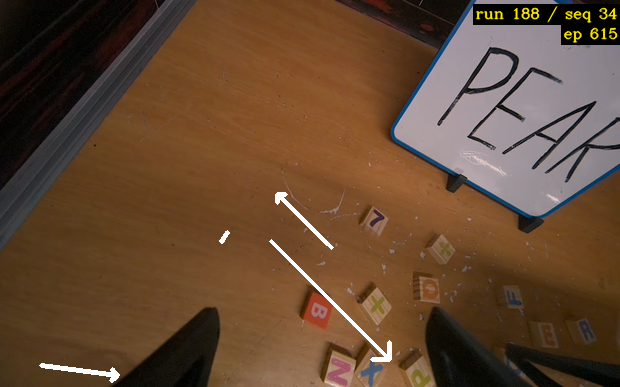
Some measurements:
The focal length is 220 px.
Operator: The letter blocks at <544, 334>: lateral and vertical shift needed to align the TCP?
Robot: 34.1cm to the right, 23.0cm down
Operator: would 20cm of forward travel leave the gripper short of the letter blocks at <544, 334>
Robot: Nope
